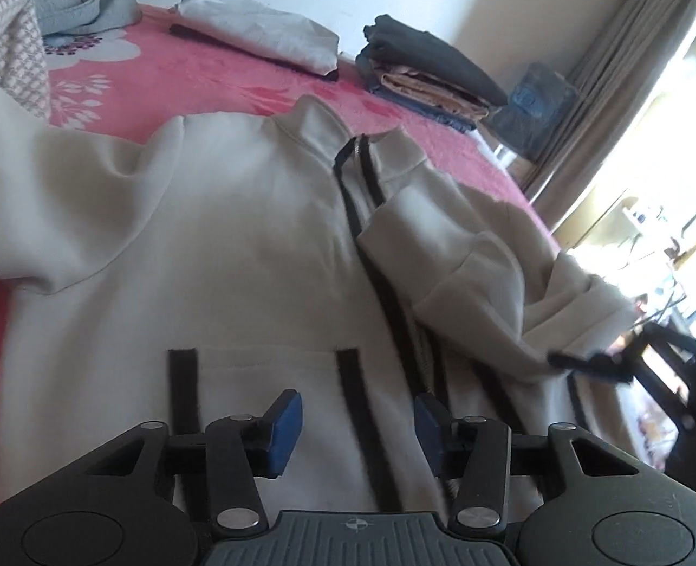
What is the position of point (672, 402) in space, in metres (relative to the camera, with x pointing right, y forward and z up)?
(0.170, 0.155, -0.060)

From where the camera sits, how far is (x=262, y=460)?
0.291 ft

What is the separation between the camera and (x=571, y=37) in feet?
4.434

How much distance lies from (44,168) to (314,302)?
0.663ft

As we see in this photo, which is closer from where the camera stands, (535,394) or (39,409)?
(39,409)

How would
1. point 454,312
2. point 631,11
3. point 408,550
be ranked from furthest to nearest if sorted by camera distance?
point 631,11 → point 454,312 → point 408,550

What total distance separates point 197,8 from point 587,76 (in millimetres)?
1623

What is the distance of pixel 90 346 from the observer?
6.64 inches

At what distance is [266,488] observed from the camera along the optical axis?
0.175 meters

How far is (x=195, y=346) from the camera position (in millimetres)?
205

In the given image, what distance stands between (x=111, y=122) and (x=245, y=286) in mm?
210

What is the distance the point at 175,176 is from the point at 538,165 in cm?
167.1

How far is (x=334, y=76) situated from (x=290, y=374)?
0.544m

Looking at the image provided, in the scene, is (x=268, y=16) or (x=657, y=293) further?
(x=657, y=293)

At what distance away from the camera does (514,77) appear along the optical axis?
4.983 feet

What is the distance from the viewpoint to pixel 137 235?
8.42 inches

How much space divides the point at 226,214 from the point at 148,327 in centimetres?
11.2

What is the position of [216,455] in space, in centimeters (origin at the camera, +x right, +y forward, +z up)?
(-2.9, 7.9, -3.7)

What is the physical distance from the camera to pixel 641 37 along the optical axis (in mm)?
1094

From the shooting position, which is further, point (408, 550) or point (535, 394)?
point (535, 394)

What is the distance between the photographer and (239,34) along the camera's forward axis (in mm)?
504

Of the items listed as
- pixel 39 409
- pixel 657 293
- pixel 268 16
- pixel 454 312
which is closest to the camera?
pixel 39 409

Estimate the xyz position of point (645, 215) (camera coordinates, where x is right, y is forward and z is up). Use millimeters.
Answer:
(1420, 1552, 345)
